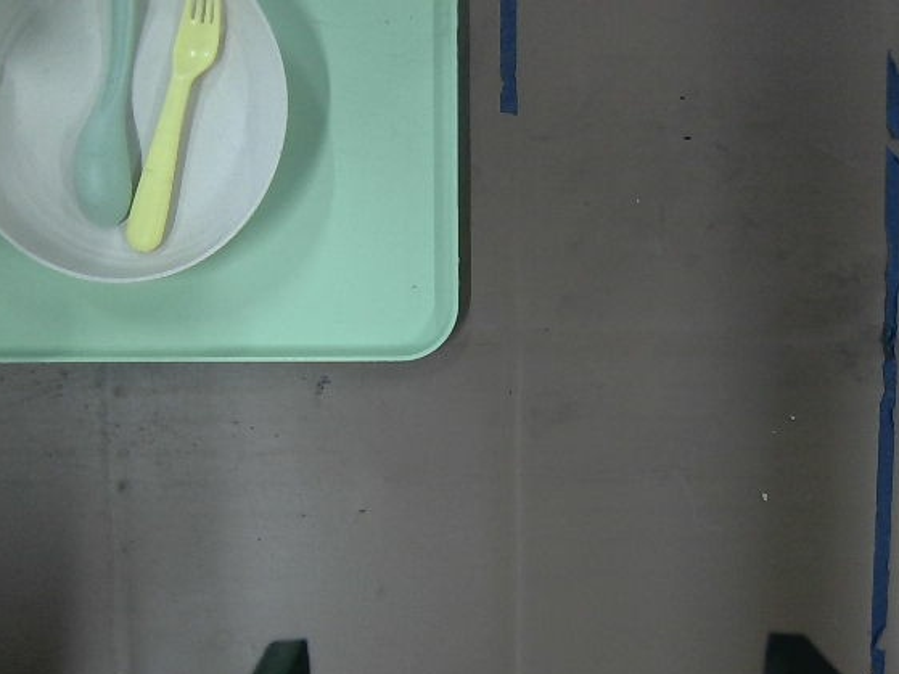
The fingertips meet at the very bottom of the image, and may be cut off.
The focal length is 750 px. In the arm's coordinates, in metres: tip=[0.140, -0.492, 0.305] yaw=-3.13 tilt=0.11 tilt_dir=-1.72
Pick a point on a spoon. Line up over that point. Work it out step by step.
Spoon: pixel (105, 160)
Where the gripper would land: (491, 478)
Error right in the picture ≈ -0.223 m
Error up in the picture ≈ 0.194 m
Picture right, in the arm's axes = (cos(yaw), sin(yaw)) = (cos(-3.13), sin(-3.13)) = (-1.000, -0.012)
Picture up, in the arm's axes = (-sin(yaw), cos(yaw)) = (0.012, -1.000)
Move = error right × picture right + error up × picture up = -0.223 × (-1.000, -0.012) + 0.194 × (0.012, -1.000) = (0.225, -0.191) m
Goal = tip + move = (0.140, -0.492) + (0.225, -0.191) = (0.365, -0.683) m
Distance to move = √(0.225² + (-0.191)²) = 0.295 m
Lined up before moving (within 0.02 m)? 0.295 ≥ 0.02, so no
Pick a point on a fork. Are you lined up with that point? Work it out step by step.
Fork: pixel (197, 44)
Where the gripper would land: (491, 478)
Error right in the picture ≈ -0.165 m
Error up in the picture ≈ 0.258 m
Picture right, in the arm's axes = (cos(yaw), sin(yaw)) = (cos(-3.13), sin(-3.13)) = (-1.000, -0.012)
Picture up, in the arm's axes = (-sin(yaw), cos(yaw)) = (0.012, -1.000)
Move = error right × picture right + error up × picture up = -0.165 × (-1.000, -0.012) + 0.258 × (0.012, -1.000) = (0.168, -0.256) m
Goal = tip + move = (0.140, -0.492) + (0.168, -0.256) = (0.308, -0.748) m
Distance to move = √(0.168² + (-0.256)²) = 0.306 m
Lined up (within 0.02 m)? 0.306 ≥ 0.02, so no
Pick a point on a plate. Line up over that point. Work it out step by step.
Plate: pixel (21, 124)
Where the gripper would land: (491, 478)
Error right in the picture ≈ -0.272 m
Error up in the picture ≈ 0.216 m
Picture right, in the arm's axes = (cos(yaw), sin(yaw)) = (cos(-3.13), sin(-3.13)) = (-1.000, -0.012)
Picture up, in the arm's axes = (-sin(yaw), cos(yaw)) = (0.012, -1.000)
Move = error right × picture right + error up × picture up = -0.272 × (-1.000, -0.012) + 0.216 × (0.012, -1.000) = (0.275, -0.213) m
Goal = tip + move = (0.140, -0.492) + (0.275, -0.213) = (0.415, -0.705) m
Distance to move = √(0.275² + (-0.213)²) = 0.348 m
Lined up before moving (within 0.02 m)? 0.348 ≥ 0.02, so no
